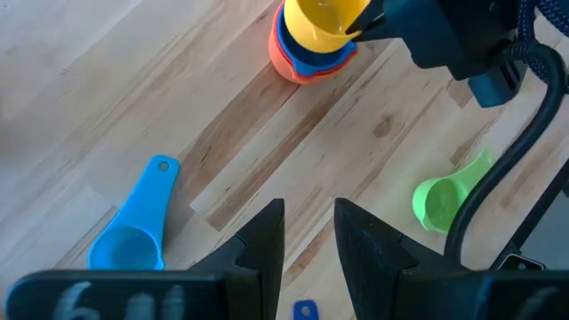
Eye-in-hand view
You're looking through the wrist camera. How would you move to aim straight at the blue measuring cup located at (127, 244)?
17.2 centimeters to the left and 12.2 centimeters down
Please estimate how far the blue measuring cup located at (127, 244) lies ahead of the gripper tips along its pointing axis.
Approximately 14.7 centimeters
